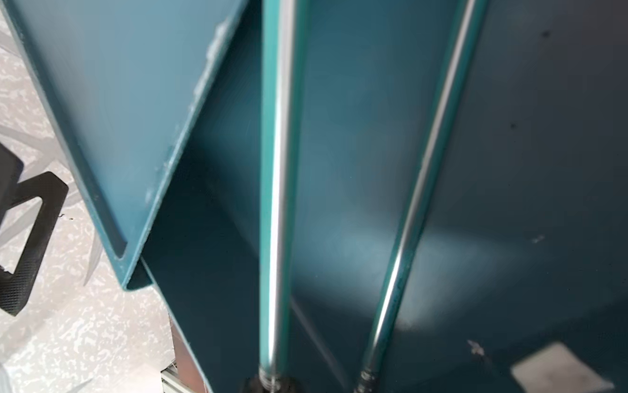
depth excess of the surface at <90, 388> over the surface at <547, 17>: 42 cm
the surface at <60, 386> range from camera: 47 cm
distance from camera to the surface at <32, 234>: 17 cm
depth to the surface at <340, 260>: 14 cm
the surface at <586, 165> range from camera: 10 cm
